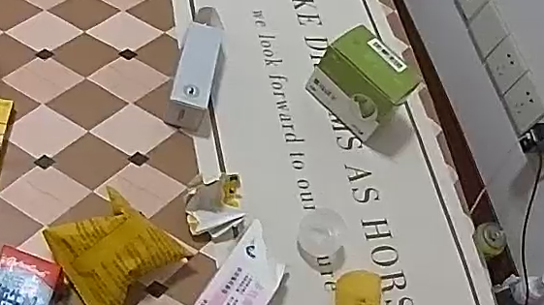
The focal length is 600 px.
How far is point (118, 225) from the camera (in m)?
0.41
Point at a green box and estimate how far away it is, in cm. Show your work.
Position in the image: (369, 81)
Edge pixels: (326, 47), (394, 112)
Span in the image = √((394 − 326)² + (112 − 47)²) = 94 px
Real span ≈ 9.0 cm
Depth = focal length × real span / span in the image = 600 × 9.0 / 94 = 57.4 cm
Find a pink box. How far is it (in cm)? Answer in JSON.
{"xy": [234, 302], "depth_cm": 43.0}
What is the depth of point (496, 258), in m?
1.06
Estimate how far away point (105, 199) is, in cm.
47.1
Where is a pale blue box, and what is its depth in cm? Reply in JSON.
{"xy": [195, 76], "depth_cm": 52.6}
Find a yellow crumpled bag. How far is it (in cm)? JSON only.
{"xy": [112, 259], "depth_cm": 40.7}
